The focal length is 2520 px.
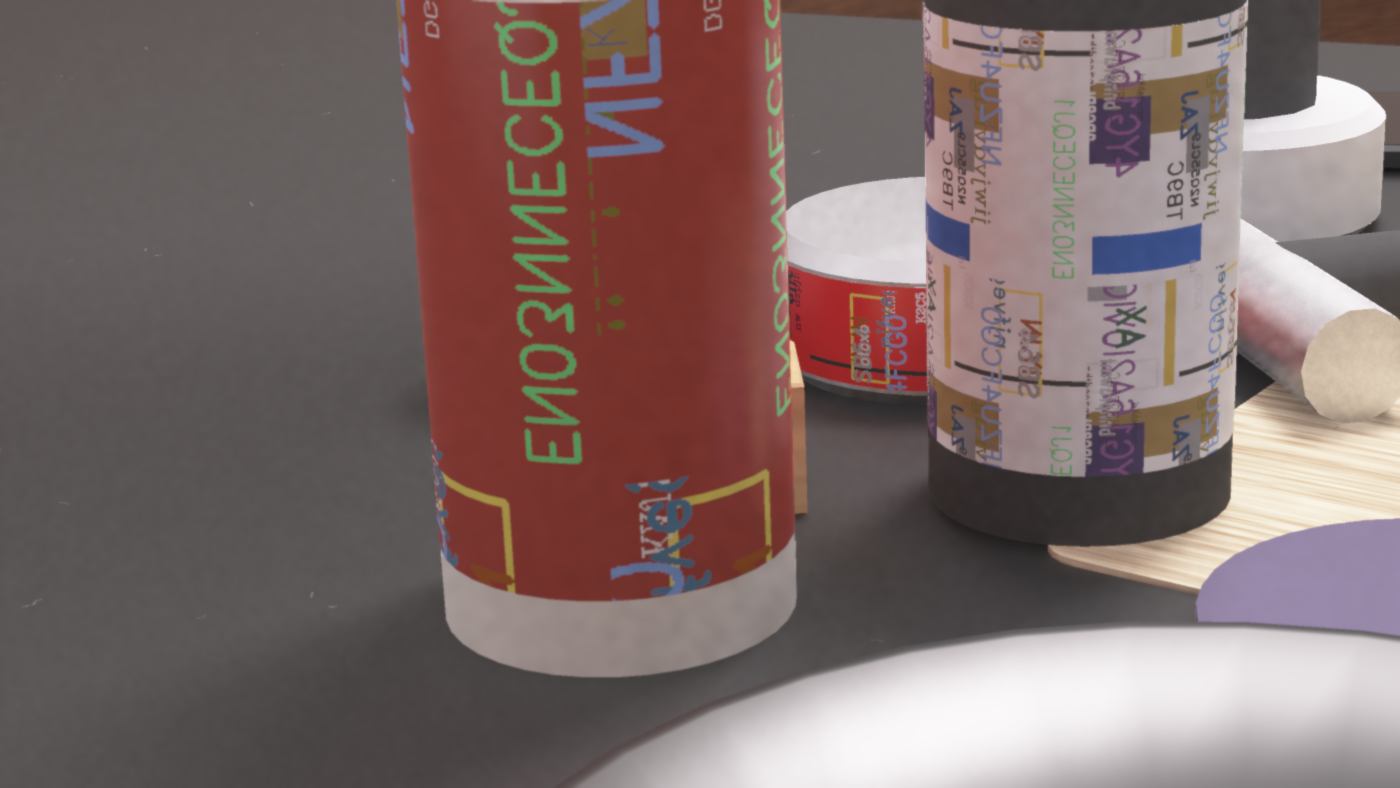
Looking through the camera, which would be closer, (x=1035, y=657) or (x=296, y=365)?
(x=1035, y=657)

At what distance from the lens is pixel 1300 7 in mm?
685

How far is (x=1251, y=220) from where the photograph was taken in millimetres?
680

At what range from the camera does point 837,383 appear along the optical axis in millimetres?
589

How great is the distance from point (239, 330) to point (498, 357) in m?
0.237

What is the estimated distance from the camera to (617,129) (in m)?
0.422

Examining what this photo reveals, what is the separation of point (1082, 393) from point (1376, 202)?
0.248m

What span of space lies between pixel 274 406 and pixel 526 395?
17.8 centimetres

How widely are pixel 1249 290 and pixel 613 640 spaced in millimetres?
206

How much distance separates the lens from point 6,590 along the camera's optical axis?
50.4 cm

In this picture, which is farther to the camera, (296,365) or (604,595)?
(296,365)

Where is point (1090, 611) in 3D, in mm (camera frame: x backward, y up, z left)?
(-474, -41, -74)

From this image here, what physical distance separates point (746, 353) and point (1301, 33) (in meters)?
0.302

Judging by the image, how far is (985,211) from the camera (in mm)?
486

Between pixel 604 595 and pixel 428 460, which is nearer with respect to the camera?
pixel 604 595

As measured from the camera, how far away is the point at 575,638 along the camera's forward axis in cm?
45.4

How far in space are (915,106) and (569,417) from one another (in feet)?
1.503

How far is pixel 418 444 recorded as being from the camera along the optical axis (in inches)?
22.62

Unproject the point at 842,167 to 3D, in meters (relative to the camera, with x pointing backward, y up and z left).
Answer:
(-0.799, 0.072, -0.045)

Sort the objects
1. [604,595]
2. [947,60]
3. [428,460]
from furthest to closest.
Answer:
[428,460], [947,60], [604,595]

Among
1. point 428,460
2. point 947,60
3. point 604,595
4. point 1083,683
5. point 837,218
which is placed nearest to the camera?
point 1083,683

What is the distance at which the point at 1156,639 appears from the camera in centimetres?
40.6

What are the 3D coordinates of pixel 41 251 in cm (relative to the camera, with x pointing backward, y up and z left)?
(-74.2, 4.2, 19.4)
